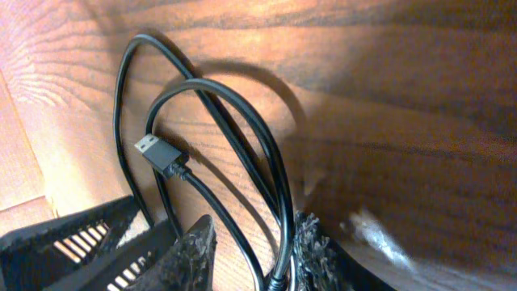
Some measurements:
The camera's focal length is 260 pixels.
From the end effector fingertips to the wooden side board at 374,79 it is 2.6 inches.
